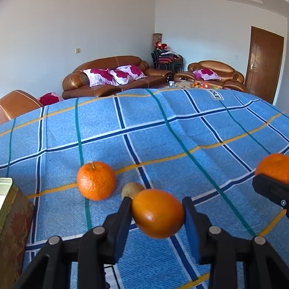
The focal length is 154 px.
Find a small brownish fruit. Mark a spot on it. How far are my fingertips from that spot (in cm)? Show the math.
Where the fingertips would meet: pixel (156, 202), depth: about 13.1 cm
Small brownish fruit: pixel (132, 189), depth: about 15.6 cm
Forward = object depth - fingertip depth = 15.6 - 13.1 = 2.5 cm
Right of the fingertips: about -2.5 cm
Down from the fingertips: about -0.7 cm
Total distance = sqrt(forward^2 + right^2 + down^2) = sqrt(2.5^2 + (-2.5)^2 + (-0.7)^2) = 3.6 cm
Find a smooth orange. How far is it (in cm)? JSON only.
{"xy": [159, 213], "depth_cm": 9.4}
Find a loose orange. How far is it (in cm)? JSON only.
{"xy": [96, 180], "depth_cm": 15.2}
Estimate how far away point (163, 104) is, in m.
0.28
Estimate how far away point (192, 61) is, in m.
3.31
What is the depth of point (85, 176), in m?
0.15
